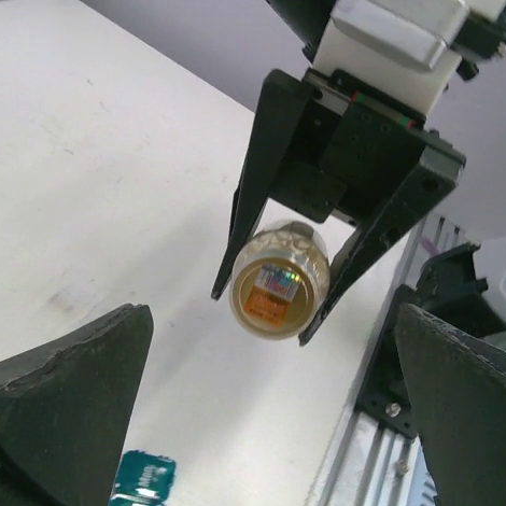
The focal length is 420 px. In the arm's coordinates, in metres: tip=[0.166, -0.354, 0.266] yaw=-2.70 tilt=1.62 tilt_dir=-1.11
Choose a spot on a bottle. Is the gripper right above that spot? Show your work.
Bottle: pixel (281, 271)
Going straight down, the gripper lands at: (164, 480)
Offset right in the picture: about 0.010 m
Offset up in the picture: about 0.034 m
Picture right, in the arm's axes = (cos(yaw), sin(yaw)) = (cos(-2.70), sin(-2.70)) = (-0.904, -0.427)
Picture up, in the arm's axes = (-sin(yaw), cos(yaw)) = (0.427, -0.904)
Move = offset right * picture right + offset up * picture up = 0.010 * (-0.904, -0.427) + 0.034 * (0.427, -0.904) = (0.005, -0.035) m
New position = tip + move = (0.166, -0.354) + (0.005, -0.035) = (0.171, -0.389) m
Distance to move = sqrt(0.005^2 + (-0.035)^2) = 0.035 m
Lined up (within 0.02 m)? 0.035 >= 0.02, so no
